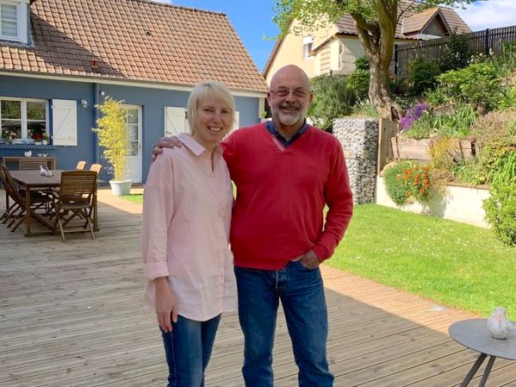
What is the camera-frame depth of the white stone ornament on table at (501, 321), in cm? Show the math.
Edges: (492, 311), (506, 338)
Actual size across the line of sight ≈ 15.0 cm
Apparent size = √((506 - 492)² + (338 - 311)²) = 30 px
Focal length ≈ 510 px
Distance from the camera = focal length · actual size / apparent size = 510 · 15.0 / 30 = 255.0 cm
